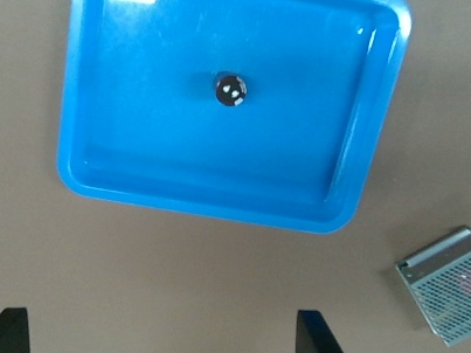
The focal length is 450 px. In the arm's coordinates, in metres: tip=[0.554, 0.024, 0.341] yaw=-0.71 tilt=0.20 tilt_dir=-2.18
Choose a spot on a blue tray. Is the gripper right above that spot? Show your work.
Blue tray: at (170, 22)
Where the gripper would land: (174, 130)
Error right in the picture ≈ -0.001 m
Error up in the picture ≈ 0.114 m
Picture right, in the arm's axes = (cos(yaw), sin(yaw)) = (cos(-0.71), sin(-0.71)) = (0.758, -0.652)
Picture up, in the arm's axes = (-sin(yaw), cos(yaw)) = (0.652, 0.758)
Move = error right × picture right + error up × picture up = -0.001 × (0.758, -0.652) + 0.114 × (0.652, 0.758) = (0.074, 0.087) m
Goal = tip + move = (0.554, 0.024) + (0.074, 0.087) = (0.628, 0.111) m
Distance to move = √(0.074² + 0.087²) = 0.114 m
Lined up (within 0.02 m)? 0.114 ≥ 0.02, so no
